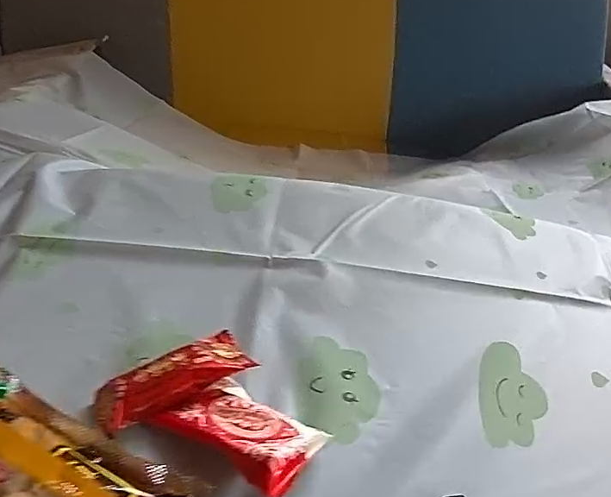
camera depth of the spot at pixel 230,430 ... 8.7 inches
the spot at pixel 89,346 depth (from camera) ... 10.7 inches
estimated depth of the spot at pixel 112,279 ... 12.4 inches
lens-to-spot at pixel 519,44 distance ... 30.8 inches
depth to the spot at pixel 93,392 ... 9.8 inches
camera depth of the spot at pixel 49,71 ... 27.7 inches
